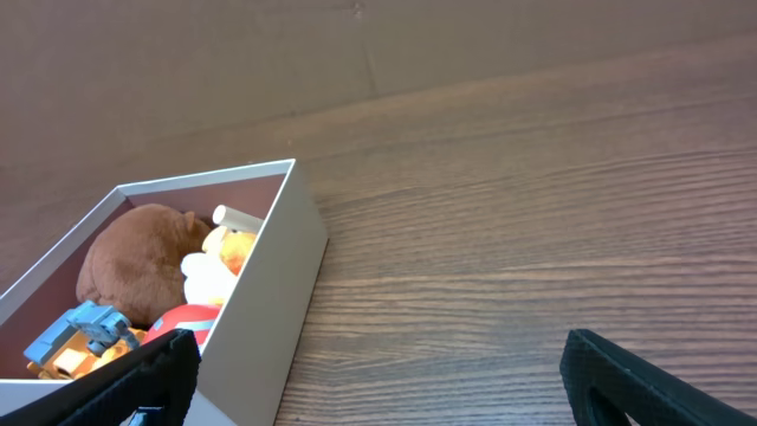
> Along the approach axis only, how far from the fingertips to the brown plush (cm)?
around 18 centimeters
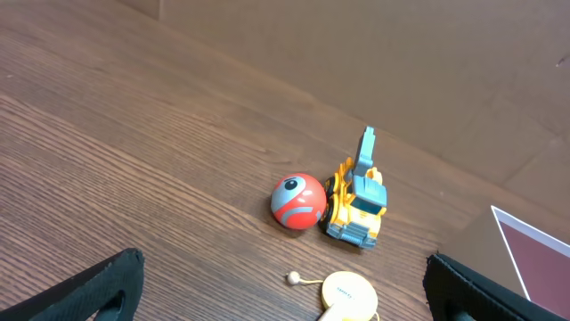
> Along the approach axis only, how far from the fingertips to the digger (cm)?
around 19 centimeters
